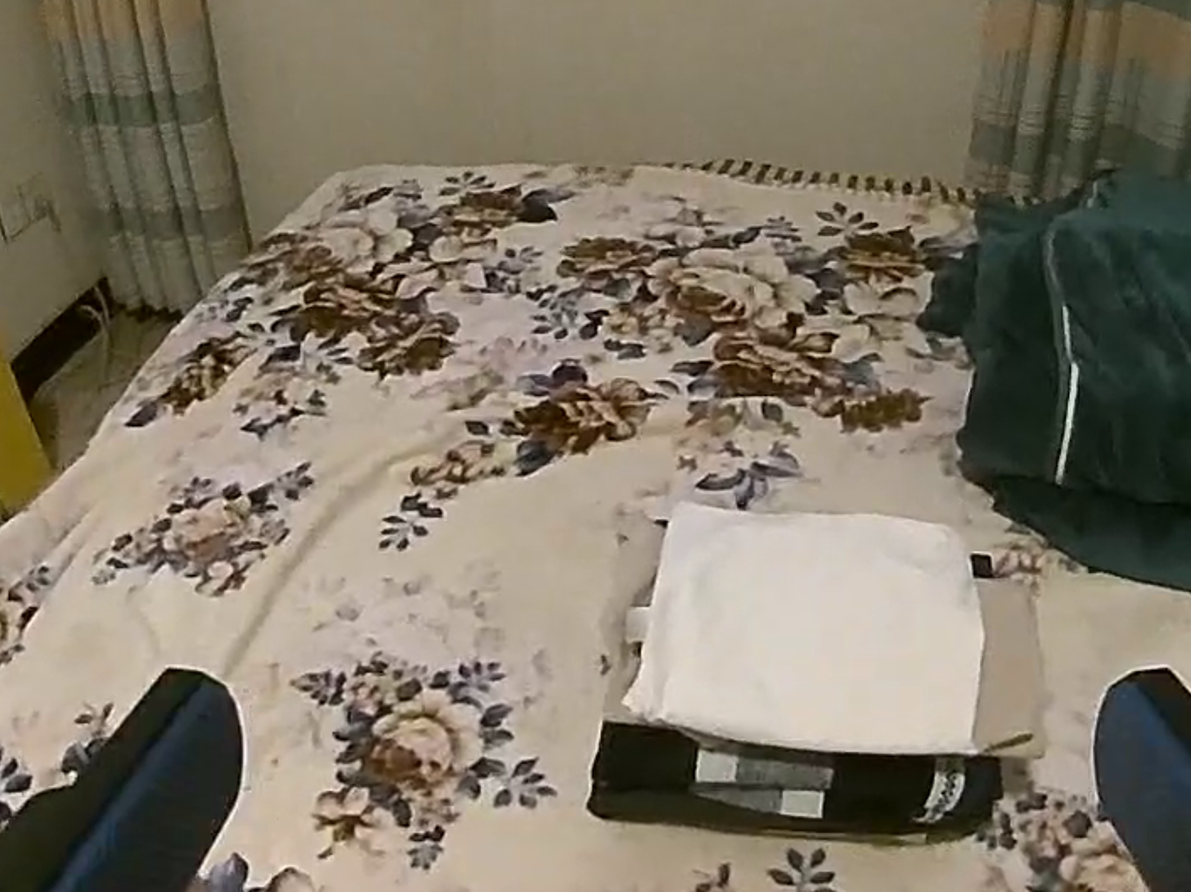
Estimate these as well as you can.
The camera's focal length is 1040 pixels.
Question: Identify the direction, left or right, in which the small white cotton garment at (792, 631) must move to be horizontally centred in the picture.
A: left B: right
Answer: A

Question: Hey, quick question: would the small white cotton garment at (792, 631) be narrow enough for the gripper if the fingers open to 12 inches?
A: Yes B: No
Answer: A

